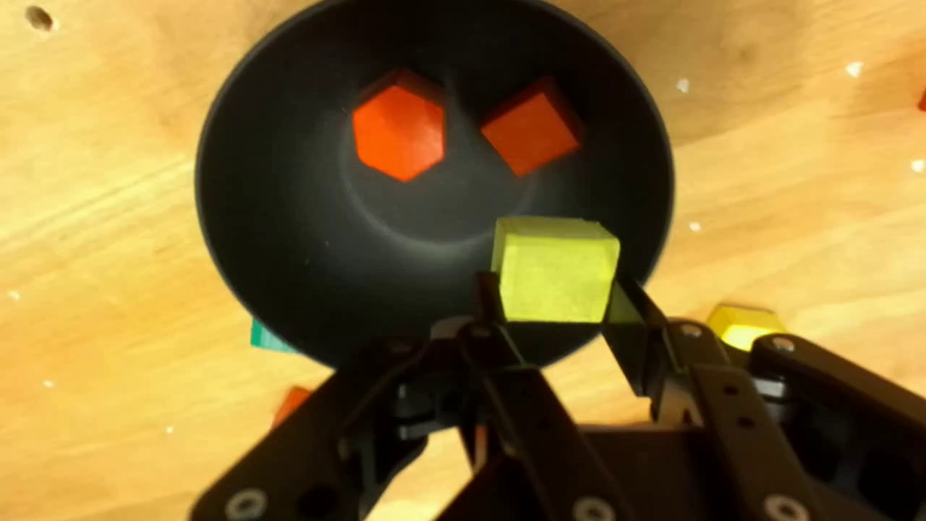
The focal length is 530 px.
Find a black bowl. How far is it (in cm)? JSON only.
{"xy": [275, 195], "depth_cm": 23.0}
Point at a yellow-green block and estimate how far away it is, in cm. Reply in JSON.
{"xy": [558, 279], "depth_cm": 15.6}
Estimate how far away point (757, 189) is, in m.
0.26
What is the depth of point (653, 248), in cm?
20.4
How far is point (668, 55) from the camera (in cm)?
22.4
